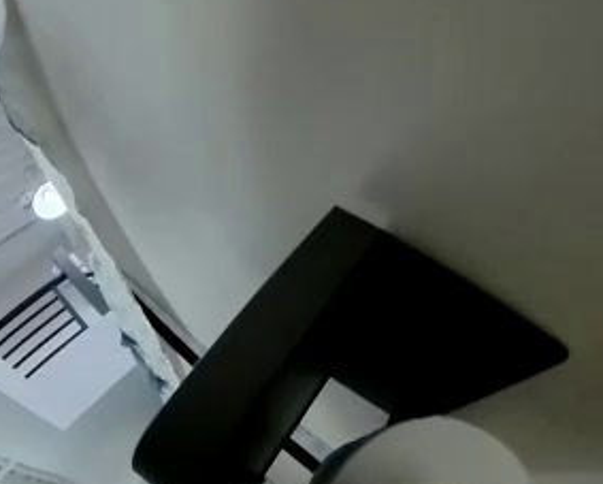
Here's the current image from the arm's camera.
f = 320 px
What is the depth value of the point at [384, 148]? Round it. Don't use digits. Answer: Ten centimetres.
Determine whether the point at [126, 327] is located at a distance greater than 200 centimetres from the camera. (Y/N) Answer: N.
Check whether the distance from the camera to the point at [354, 229] is below 6 centimetres. (Y/N) Answer: N.
